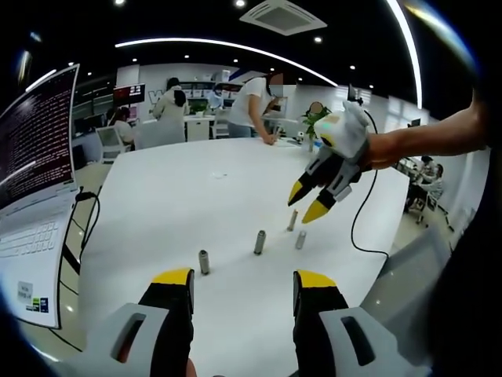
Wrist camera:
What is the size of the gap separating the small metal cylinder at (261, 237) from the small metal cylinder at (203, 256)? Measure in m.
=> about 0.095 m
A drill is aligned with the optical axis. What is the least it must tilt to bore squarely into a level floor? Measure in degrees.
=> about 62°
